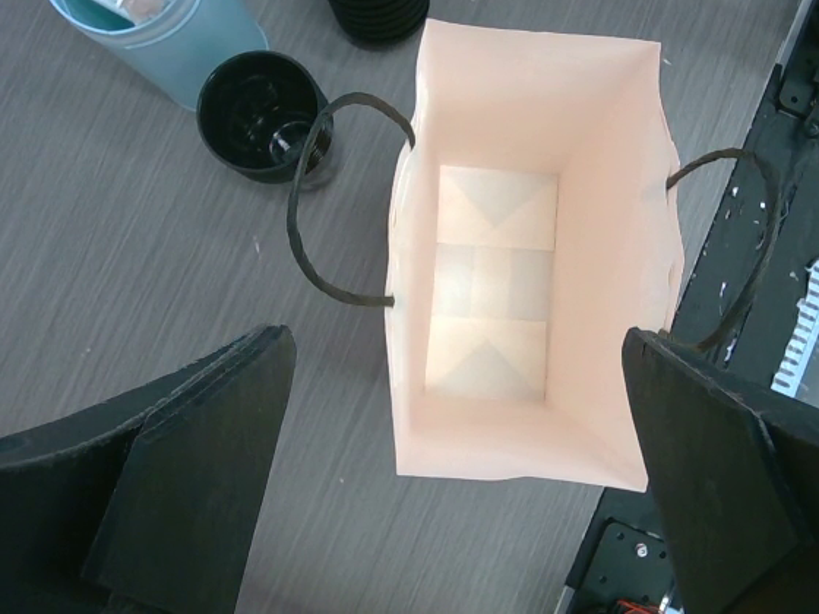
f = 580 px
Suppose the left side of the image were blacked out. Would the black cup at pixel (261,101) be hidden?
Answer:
yes
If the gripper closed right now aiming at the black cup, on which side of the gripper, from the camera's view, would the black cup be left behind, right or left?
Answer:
left
